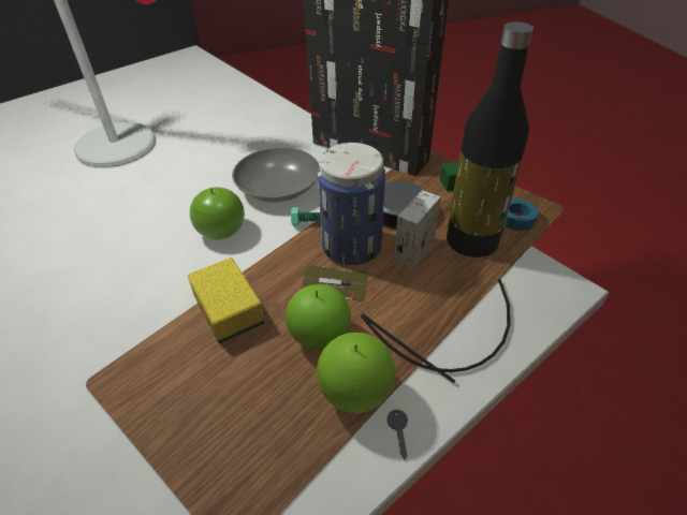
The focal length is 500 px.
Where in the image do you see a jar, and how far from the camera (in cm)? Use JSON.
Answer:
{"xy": [351, 203], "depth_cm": 62.0}

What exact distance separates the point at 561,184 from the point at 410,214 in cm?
146.1

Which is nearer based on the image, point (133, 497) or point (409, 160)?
point (133, 497)

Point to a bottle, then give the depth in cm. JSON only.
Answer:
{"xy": [492, 152], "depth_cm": 59.3}

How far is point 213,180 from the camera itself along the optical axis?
2.822ft

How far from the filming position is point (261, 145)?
3.081 feet

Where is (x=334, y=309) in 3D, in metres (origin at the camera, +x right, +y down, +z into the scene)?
(-0.010, 0.058, 0.563)

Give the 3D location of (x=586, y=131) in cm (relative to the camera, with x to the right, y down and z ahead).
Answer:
(104.6, -54.3, 216.1)

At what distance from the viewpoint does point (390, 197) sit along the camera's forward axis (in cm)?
75.6

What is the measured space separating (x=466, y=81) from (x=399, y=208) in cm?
204.1

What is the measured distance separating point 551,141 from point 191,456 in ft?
6.64

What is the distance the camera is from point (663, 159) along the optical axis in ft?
6.56

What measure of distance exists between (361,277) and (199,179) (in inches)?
14.28

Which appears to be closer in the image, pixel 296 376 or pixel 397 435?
pixel 397 435

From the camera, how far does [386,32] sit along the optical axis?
722 millimetres

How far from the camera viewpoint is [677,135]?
212.3 cm

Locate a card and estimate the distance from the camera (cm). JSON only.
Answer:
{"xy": [338, 279], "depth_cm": 68.3}

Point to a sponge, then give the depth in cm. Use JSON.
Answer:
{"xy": [227, 299], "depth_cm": 60.8}

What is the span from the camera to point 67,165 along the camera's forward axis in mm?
901

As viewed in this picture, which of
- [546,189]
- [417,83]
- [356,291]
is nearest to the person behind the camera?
[356,291]

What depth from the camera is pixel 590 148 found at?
206.3 centimetres
